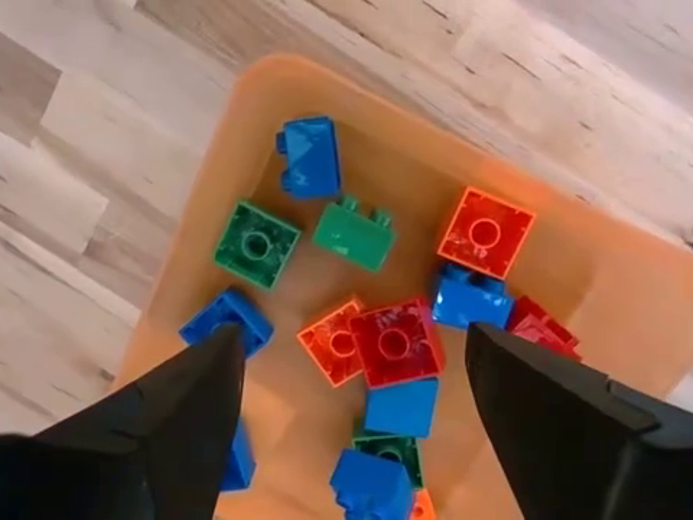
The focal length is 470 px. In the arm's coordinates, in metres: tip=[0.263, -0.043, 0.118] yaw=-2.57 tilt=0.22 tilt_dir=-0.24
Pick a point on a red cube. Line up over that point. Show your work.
Red cube: pixel (402, 354)
Spot straight below the gripper: (374, 260)
Gap right in the picture ≈ 0.013 m
Gap up in the picture ≈ -0.041 m
Picture right, in the arm's axes = (cos(yaw), sin(yaw)) = (cos(-2.57), sin(-2.57)) = (-0.841, -0.541)
Picture up, in the arm's axes = (-sin(yaw), cos(yaw)) = (0.541, -0.841)
Move = gap right * picture right + gap up * picture up = 0.013 * (-0.841, -0.541) + (-0.041) * (0.541, -0.841) = (-0.033, 0.027) m
Goal = tip + move = (0.263, -0.043) + (-0.033, 0.027) = (0.230, -0.016) m
Length of the move = sqrt((-0.033)^2 + 0.027^2) = 0.043 m
Lined up to begin with (within 0.02 m)? 0.043 >= 0.02, so no
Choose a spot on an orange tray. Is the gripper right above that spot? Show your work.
Orange tray: pixel (627, 288)
Spot straight below the gripper: (374, 260)
Gap right in the picture ≈ 0.121 m
Gap up in the picture ≈ -0.017 m
Picture right, in the arm's axes = (cos(yaw), sin(yaw)) = (cos(-2.57), sin(-2.57)) = (-0.841, -0.541)
Picture up, in the arm's axes = (-sin(yaw), cos(yaw)) = (0.541, -0.841)
Move = gap right * picture right + gap up * picture up = 0.121 * (-0.841, -0.541) + (-0.017) * (0.541, -0.841) = (-0.111, -0.051) m
Goal = tip + move = (0.263, -0.043) + (-0.111, -0.051) = (0.152, -0.094) m
Length of the move = sqrt((-0.111)^2 + (-0.051)^2) = 0.122 m
Lined up (within 0.02 m)? 0.122 >= 0.02, so no
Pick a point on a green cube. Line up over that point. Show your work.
Green cube: pixel (257, 243)
Spot straight below the gripper: (374, 260)
Gap right in the picture ≈ -0.056 m
Gap up in the picture ≈ 0.004 m
Picture right, in the arm's axes = (cos(yaw), sin(yaw)) = (cos(-2.57), sin(-2.57)) = (-0.841, -0.541)
Picture up, in the arm's axes = (-sin(yaw), cos(yaw)) = (0.541, -0.841)
Move = gap right * picture right + gap up * picture up = -0.056 * (-0.841, -0.541) + 0.004 * (0.541, -0.841) = (0.049, 0.027) m
Goal = tip + move = (0.263, -0.043) + (0.049, 0.027) = (0.312, -0.016) m
Length of the move = sqrt(0.049^2 + 0.027^2) = 0.056 m
Lined up to begin with (within 0.02 m)? 0.056 >= 0.02, so no
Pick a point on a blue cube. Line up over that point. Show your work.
Blue cube: pixel (305, 139)
Spot straight below the gripper: (374, 260)
Gap right in the picture ≈ -0.030 m
Gap up in the picture ≈ 0.051 m
Picture right, in the arm's axes = (cos(yaw), sin(yaw)) = (cos(-2.57), sin(-2.57)) = (-0.841, -0.541)
Picture up, in the arm's axes = (-sin(yaw), cos(yaw)) = (0.541, -0.841)
Move = gap right * picture right + gap up * picture up = -0.030 * (-0.841, -0.541) + 0.051 * (0.541, -0.841) = (0.053, -0.027) m
Goal = tip + move = (0.263, -0.043) + (0.053, -0.027) = (0.316, -0.070) m
Length of the move = sqrt(0.053^2 + (-0.027)^2) = 0.059 m
Lined up to begin with (within 0.02 m)? 0.059 >= 0.02, so no
